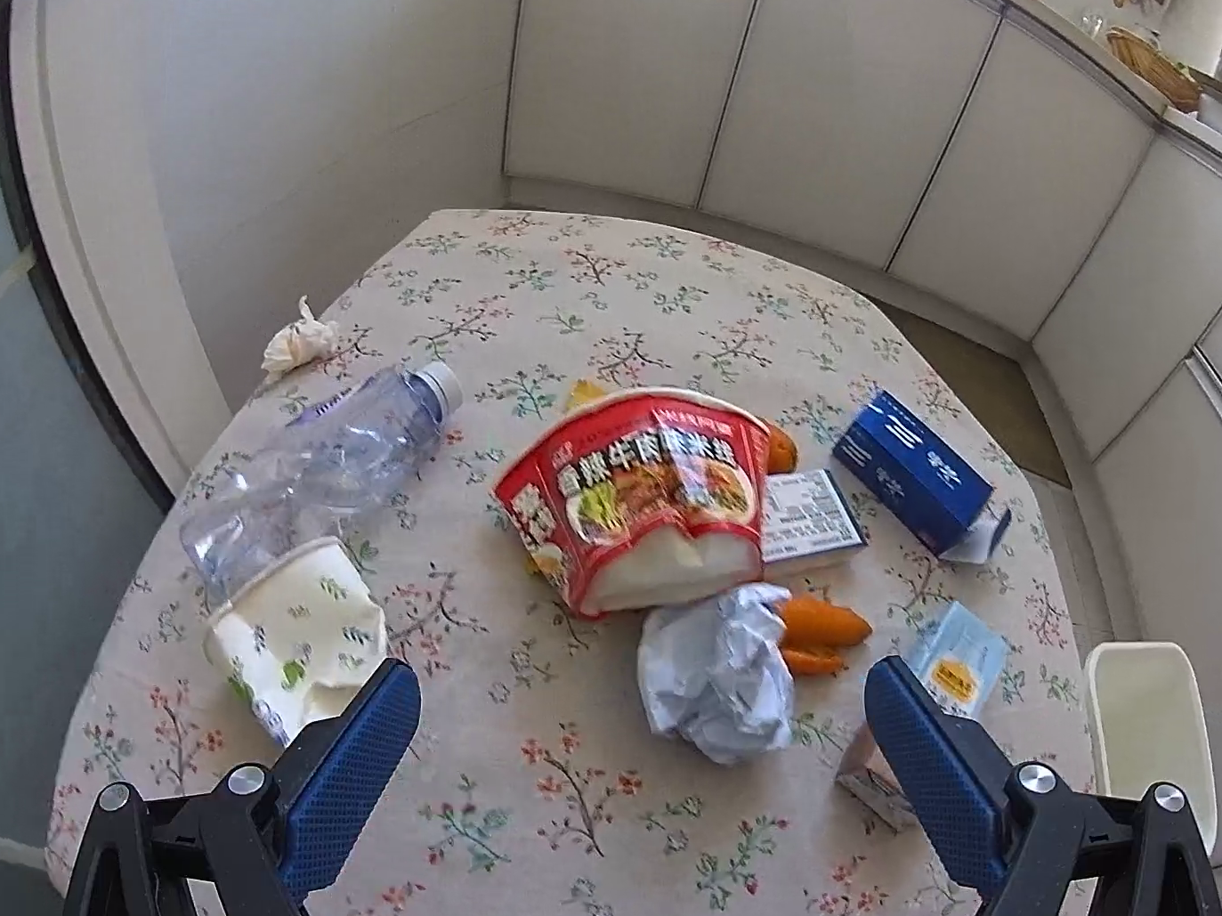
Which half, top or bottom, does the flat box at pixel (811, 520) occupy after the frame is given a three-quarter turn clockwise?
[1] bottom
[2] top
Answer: [2] top
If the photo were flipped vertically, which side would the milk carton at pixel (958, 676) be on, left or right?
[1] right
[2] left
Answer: [1] right
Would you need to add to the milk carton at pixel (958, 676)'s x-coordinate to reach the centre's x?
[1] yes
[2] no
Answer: [2] no
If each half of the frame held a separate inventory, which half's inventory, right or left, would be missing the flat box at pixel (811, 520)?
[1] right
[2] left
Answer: [2] left
